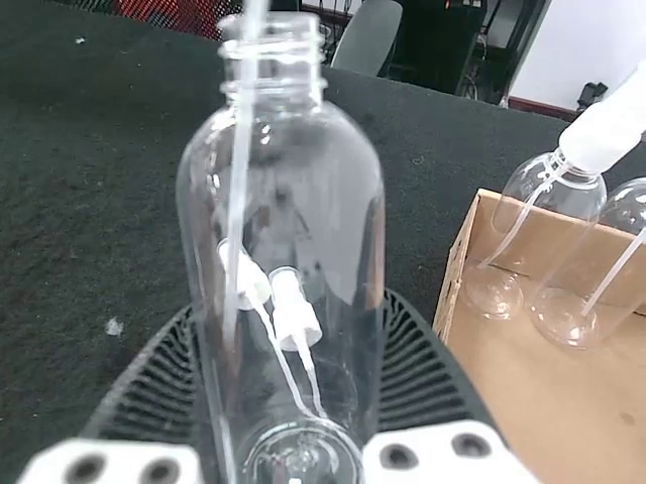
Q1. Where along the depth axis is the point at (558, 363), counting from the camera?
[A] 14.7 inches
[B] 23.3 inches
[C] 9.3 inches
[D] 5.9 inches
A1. [C] 9.3 inches

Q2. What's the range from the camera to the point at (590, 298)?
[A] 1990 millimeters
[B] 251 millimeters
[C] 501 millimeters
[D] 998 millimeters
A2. [B] 251 millimeters

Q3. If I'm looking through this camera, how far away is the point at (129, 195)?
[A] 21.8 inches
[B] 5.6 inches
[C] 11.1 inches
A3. [C] 11.1 inches

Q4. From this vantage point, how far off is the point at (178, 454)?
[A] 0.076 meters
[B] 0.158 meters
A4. [A] 0.076 meters

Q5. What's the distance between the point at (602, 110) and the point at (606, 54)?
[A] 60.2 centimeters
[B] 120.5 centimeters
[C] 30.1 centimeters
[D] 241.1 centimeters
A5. [B] 120.5 centimeters

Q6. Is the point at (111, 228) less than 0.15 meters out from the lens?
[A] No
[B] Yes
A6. [A] No

